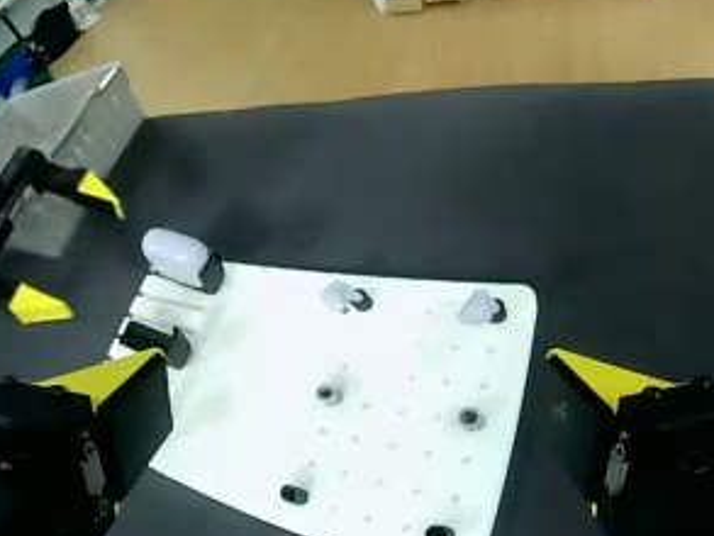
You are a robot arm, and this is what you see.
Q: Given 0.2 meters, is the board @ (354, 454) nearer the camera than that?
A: No.
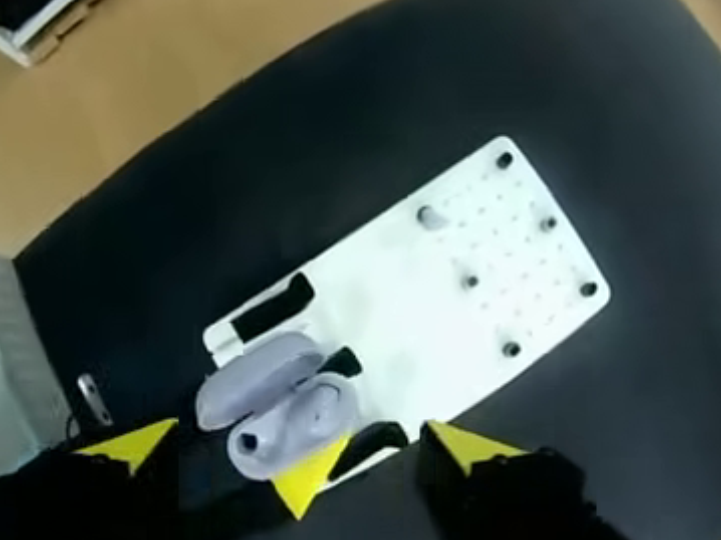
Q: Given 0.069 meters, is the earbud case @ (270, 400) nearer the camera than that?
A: No.
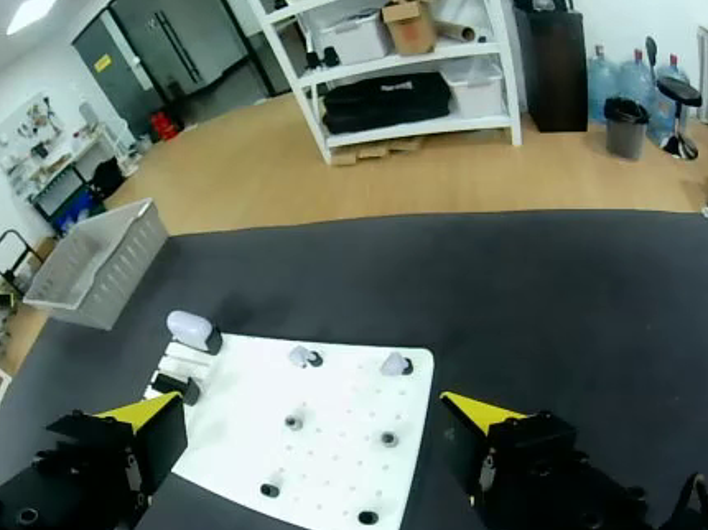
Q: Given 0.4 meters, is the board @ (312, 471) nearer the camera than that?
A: Yes.
